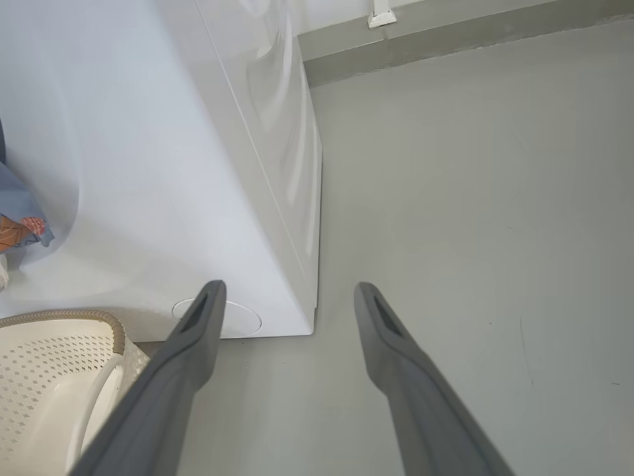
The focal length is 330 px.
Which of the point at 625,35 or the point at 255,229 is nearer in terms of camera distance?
the point at 255,229

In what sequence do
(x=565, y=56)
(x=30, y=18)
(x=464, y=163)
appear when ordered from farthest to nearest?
(x=565, y=56)
(x=464, y=163)
(x=30, y=18)

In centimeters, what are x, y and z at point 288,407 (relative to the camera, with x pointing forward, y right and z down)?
(37.6, -3.3, 19.9)

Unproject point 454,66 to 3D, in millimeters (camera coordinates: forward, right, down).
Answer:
(744, 307, -383)

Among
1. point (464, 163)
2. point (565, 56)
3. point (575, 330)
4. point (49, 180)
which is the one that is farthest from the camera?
point (565, 56)

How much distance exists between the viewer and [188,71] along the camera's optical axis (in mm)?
162

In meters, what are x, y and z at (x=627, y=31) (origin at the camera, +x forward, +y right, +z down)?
(0.682, 0.637, -0.423)

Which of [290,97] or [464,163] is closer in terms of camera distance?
[290,97]

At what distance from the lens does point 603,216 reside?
0.442 meters

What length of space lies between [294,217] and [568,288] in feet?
1.073

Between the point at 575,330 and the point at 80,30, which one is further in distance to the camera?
the point at 575,330

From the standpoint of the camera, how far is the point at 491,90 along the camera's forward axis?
0.657 metres

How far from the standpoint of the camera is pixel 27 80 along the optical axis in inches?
6.85

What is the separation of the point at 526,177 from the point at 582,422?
1.087 ft

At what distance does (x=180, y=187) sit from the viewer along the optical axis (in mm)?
216

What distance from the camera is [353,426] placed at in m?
0.352

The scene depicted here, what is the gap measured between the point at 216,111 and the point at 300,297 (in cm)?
21.6

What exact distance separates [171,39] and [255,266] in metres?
0.187

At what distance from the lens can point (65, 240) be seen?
0.867 ft

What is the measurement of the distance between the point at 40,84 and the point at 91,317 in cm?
27.7

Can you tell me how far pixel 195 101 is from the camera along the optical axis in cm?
17.2

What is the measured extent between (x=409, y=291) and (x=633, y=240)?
270 mm

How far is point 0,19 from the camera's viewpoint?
0.147 meters
